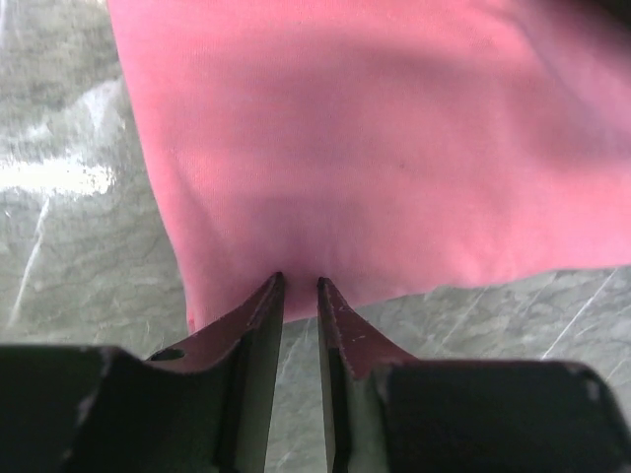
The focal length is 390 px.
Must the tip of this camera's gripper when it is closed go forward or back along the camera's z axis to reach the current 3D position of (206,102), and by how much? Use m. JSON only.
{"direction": "back", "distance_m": 0.022}

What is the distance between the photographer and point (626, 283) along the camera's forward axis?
222 mm

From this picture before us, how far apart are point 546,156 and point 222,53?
0.469 feet

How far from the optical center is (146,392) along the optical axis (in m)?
0.039

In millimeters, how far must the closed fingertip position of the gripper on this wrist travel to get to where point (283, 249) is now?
16

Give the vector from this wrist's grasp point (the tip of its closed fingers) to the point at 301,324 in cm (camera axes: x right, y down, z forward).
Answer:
(0.0, 1.9, 1.6)

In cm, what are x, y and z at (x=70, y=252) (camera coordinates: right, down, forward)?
(-8.0, 0.5, 12.6)

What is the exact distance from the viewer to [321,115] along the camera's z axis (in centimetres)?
13.7

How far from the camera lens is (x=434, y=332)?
192mm

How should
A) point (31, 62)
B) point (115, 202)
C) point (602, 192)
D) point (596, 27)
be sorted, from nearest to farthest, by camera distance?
point (31, 62) → point (115, 202) → point (596, 27) → point (602, 192)

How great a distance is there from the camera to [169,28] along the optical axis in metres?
0.112

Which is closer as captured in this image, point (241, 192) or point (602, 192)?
point (241, 192)

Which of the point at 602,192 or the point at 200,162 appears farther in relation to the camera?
the point at 602,192

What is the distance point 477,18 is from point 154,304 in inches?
6.12

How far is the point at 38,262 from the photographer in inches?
4.90

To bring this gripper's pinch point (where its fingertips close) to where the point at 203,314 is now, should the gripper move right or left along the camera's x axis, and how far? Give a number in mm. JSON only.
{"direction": "left", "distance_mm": 37}

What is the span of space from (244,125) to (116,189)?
47 millimetres

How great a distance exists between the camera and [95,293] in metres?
0.134

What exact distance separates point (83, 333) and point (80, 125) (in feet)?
0.245

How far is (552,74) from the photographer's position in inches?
6.11

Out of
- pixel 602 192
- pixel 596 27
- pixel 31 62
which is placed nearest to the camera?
pixel 31 62

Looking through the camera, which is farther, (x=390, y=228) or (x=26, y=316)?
(x=390, y=228)

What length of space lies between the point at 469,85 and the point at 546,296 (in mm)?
126

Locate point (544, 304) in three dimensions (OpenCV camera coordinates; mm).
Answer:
(125, 35, 208)

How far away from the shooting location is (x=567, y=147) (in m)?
0.171

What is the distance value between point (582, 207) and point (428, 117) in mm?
99

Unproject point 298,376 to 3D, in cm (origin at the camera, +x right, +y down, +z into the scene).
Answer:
(-0.7, 6.4, 17.8)
